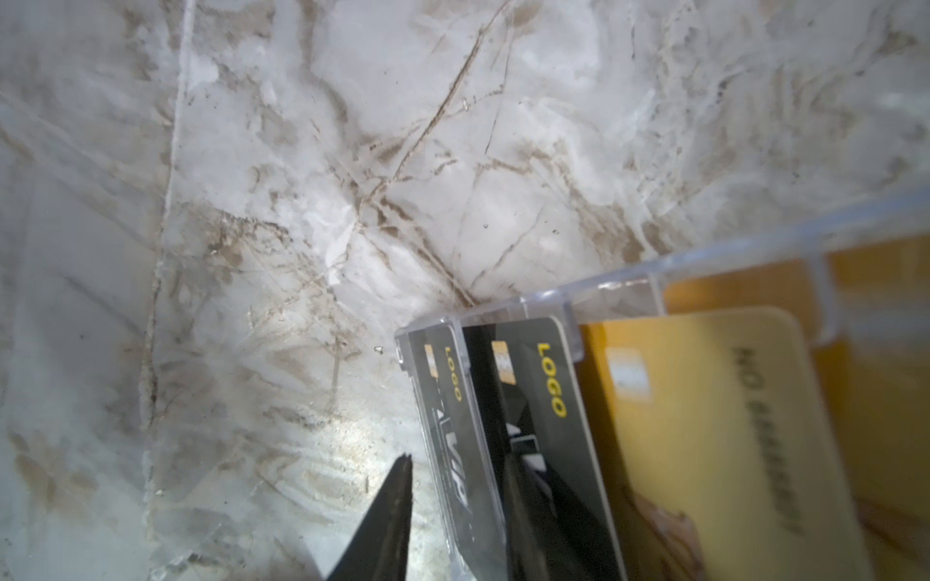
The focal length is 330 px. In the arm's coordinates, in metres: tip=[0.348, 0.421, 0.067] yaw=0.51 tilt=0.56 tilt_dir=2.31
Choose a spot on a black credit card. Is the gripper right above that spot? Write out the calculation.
Black credit card: pixel (443, 417)
Going straight down, the gripper lands at: (459, 460)
Gap right in the picture ≈ -0.007 m
Gap up in the picture ≈ 0.010 m
Picture right, in the arm's axes = (cos(yaw), sin(yaw)) = (cos(0.51), sin(0.51)) = (0.873, 0.488)
Picture up, in the arm's axes = (-sin(yaw), cos(yaw)) = (-0.488, 0.873)
Move = gap right × picture right + gap up × picture up = -0.007 × (0.873, 0.488) + 0.010 × (-0.488, 0.873) = (-0.011, 0.005) m
Goal = tip + move = (0.348, 0.421) + (-0.011, 0.005) = (0.337, 0.426) m
Length of the move = √((-0.011)² + 0.005²) = 0.012 m
Lined up (within 0.02 m)? 0.012 < 0.02, so yes
